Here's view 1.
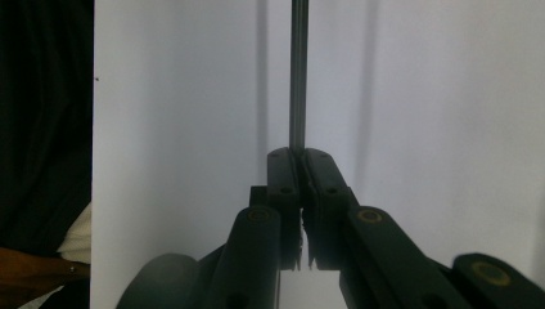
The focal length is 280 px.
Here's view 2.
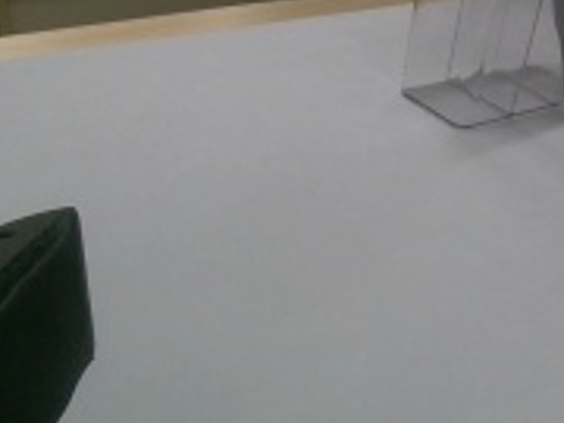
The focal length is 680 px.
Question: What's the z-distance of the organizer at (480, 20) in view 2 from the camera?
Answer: I'd say 35.4 centimeters.

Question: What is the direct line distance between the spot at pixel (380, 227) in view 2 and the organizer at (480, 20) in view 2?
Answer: Around 13.6 centimeters, point to point.

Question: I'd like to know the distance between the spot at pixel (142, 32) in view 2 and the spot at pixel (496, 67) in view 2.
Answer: Close to 29.3 centimeters.

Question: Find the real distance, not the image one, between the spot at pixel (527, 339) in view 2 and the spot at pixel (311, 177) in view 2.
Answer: It comes to 13.2 centimeters.

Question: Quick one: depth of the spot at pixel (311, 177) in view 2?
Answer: Estimated at 33.5 centimeters.

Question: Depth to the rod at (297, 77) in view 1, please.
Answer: It's about 9.3 centimeters away.

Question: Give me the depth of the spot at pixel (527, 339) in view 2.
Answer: Its depth is about 24.8 centimeters.

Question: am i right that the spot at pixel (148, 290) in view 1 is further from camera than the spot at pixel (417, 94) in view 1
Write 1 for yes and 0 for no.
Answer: 0

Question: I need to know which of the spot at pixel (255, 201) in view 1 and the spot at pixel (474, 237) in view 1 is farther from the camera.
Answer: It would be the spot at pixel (474, 237) in view 1.

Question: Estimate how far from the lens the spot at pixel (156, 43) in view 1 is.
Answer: Its depth is about 16.4 centimeters.

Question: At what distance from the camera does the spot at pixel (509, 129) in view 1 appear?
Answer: 16.0 centimeters.

